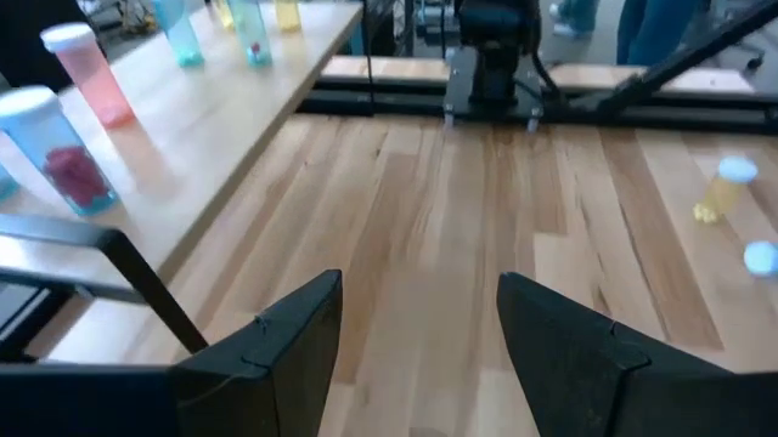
1. The small yellow bottle at [738, 170] would vanish from the frame earliest under a pan in which direction, left or right?
left
2. Moving sideways, through which edge could the pink medicine bottle at [68, 38] leave the frame only after the longer trip: left or right?
right
3. To get rid of the pink medicine bottle at [68, 38] with a single half-width crop, which side should I cut away, right or left?
left
4. When a scanner sweeps this picture from top to bottom, does it reach the pink medicine bottle at [68, 38] earlier than the cap at [760, 255]?
yes
5. Which way should the small yellow bottle at [738, 170] slide to get farther from the centre of the photo, right or left?
right
